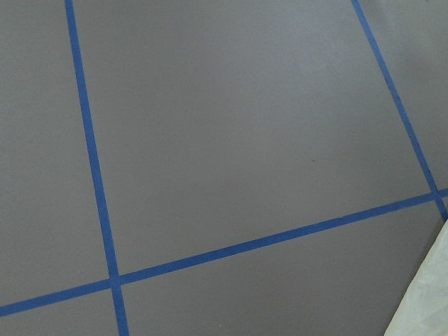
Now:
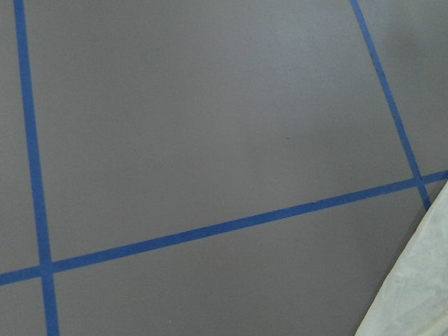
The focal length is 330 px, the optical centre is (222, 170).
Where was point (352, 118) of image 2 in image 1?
[372, 140]
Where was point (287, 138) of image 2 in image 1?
[314, 160]
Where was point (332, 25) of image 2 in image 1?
[349, 56]
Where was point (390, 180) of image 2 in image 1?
[409, 195]
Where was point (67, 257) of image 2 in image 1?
[131, 271]
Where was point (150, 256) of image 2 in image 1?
[200, 269]
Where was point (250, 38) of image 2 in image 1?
[276, 73]
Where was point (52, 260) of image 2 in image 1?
[119, 273]
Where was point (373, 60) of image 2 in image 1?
[389, 85]
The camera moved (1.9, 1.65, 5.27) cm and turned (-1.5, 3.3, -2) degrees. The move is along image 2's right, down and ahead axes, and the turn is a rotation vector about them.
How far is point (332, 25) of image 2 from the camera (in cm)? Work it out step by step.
Same point in image 1: (349, 56)
Lens distortion: small
Corrected for the turn = (349, 56) rotated by (1.5, -3.3, 2) degrees = (333, 53)
Shift in y = 53 − 25 = 28 px
Pixels from centre = 53 − 170 = -117 px
Depth = (focal length × move down − pixels from centre × move ahead) ÷ shift = (330 × 1.65 − (-117) × 5.27) ÷ 28 = (544.5 − (-616.59)) ÷ 28 = 1161.09 ÷ 28 = 41.5 cm
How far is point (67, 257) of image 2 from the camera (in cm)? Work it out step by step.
Same point in image 1: (131, 271)
Lens distortion: small
Corrected for the turn = (131, 271) rotated by (1.5, -3.3, 2) degrees = (108, 260)
Shift in x = 108 − 67 = 41 px
Pixels from centre = 108 − 222 = -114 px
Depth = (focal length × move right − pixels from centre × move ahead) ÷ shift = (330 × 1.9 − (-114) × 5.27) ÷ 41 = (627 − (-600.78)) ÷ 41 = 1227.78 ÷ 41 = 29.9 cm
